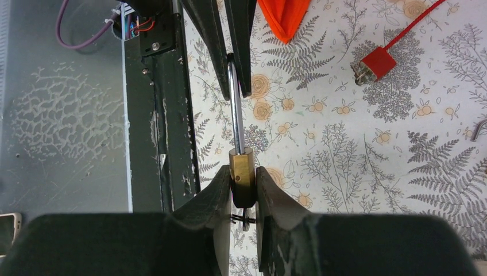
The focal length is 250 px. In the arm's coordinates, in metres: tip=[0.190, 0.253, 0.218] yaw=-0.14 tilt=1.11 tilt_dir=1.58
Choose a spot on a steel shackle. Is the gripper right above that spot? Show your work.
Steel shackle: at (235, 109)
Where the gripper would land: (290, 184)
Error right in the picture ~ 0.005 m (measured parallel to the ground, though from here the point appears left of the landing spot)
Error up in the picture ~ 0.029 m
Picture right, in the arm's axes = (cos(yaw), sin(yaw)) = (cos(-0.14), sin(-0.14)) = (0.990, -0.140)
Picture up, in the arm's axes = (-sin(yaw), cos(yaw)) = (0.140, 0.990)
Move = error right * picture right + error up * picture up = 0.005 * (0.990, -0.140) + 0.029 * (0.140, 0.990) = (0.009, 0.028) m
Goal = tip + move = (0.190, 0.253) + (0.009, 0.028) = (0.199, 0.281) m
Distance to move = sqrt(0.009**2 + 0.028**2) = 0.029 m
Lined up (within 0.02 m)? 0.029 >= 0.02, so no
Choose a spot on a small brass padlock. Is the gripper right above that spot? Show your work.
Small brass padlock: at (242, 175)
Where the gripper would land: (290, 184)
Error right in the picture ~ 0.009 m (measured parallel to the ground, though from here the point appears left of the landing spot)
Error up in the picture ~ -0.004 m
Picture right, in the arm's axes = (cos(yaw), sin(yaw)) = (cos(-0.14), sin(-0.14)) = (0.990, -0.140)
Picture up, in the arm's axes = (-sin(yaw), cos(yaw)) = (0.140, 0.990)
Move = error right * picture right + error up * picture up = 0.009 * (0.990, -0.140) + (-0.004) * (0.140, 0.990) = (0.008, -0.005) m
Goal = tip + move = (0.190, 0.253) + (0.008, -0.005) = (0.198, 0.248) m
Distance to move = sqrt(0.008**2 + (-0.005)**2) = 0.009 m
Lined up (within 0.02 m)? 0.009 < 0.02, so yes
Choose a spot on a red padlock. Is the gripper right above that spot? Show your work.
Red padlock: at (377, 61)
Where the gripper would land: (290, 184)
Error right in the picture ~ 0.123 m
Error up in the picture ~ 0.154 m
Picture right, in the arm's axes = (cos(yaw), sin(yaw)) = (cos(-0.14), sin(-0.14)) = (0.990, -0.140)
Picture up, in the arm's axes = (-sin(yaw), cos(yaw)) = (0.140, 0.990)
Move = error right * picture right + error up * picture up = 0.123 * (0.990, -0.140) + 0.154 * (0.140, 0.990) = (0.143, 0.135) m
Goal = tip + move = (0.190, 0.253) + (0.143, 0.135) = (0.333, 0.388) m
Distance to move = sqrt(0.143**2 + 0.135**2) = 0.197 m
Lined up (within 0.02 m)? 0.197 >= 0.02, so no
